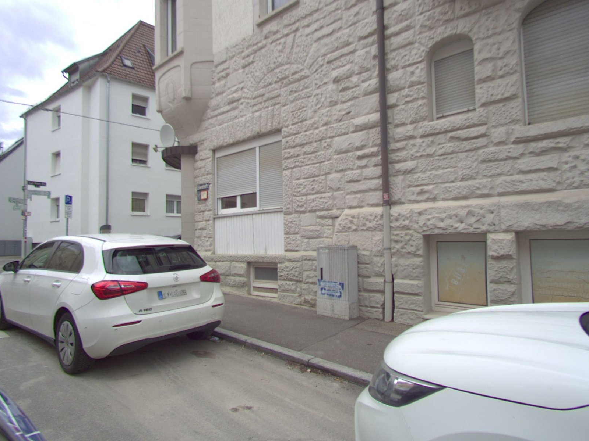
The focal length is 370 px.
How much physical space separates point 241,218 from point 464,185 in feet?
14.8

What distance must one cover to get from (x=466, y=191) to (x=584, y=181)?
1216mm

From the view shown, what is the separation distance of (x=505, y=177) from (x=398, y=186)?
1.39 meters

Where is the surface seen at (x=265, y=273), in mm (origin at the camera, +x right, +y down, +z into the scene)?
(-580, 1055, 7461)

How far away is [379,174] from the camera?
570 centimetres

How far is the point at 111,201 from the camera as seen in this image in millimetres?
19849

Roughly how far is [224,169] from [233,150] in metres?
0.49

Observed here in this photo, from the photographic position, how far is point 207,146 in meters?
8.61

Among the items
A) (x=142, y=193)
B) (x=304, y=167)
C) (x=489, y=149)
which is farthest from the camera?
(x=142, y=193)

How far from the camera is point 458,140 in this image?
4.94 metres

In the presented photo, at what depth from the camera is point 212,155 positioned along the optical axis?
28.3 ft

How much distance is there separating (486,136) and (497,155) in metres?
0.28

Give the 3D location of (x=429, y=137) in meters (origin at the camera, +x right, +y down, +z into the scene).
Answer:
(1.91, -1.14, 5.21)

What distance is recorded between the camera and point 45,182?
23426 mm

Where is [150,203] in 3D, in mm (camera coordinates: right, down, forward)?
(-8348, -972, 21200)

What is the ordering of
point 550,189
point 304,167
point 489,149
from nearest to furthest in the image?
point 550,189
point 489,149
point 304,167

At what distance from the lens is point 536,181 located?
4.35 metres

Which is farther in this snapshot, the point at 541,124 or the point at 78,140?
the point at 78,140

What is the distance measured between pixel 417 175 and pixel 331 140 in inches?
66.7

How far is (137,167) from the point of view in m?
21.1

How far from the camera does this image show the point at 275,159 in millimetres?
7361

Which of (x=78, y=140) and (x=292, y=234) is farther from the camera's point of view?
(x=78, y=140)

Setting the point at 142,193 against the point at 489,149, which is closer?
the point at 489,149
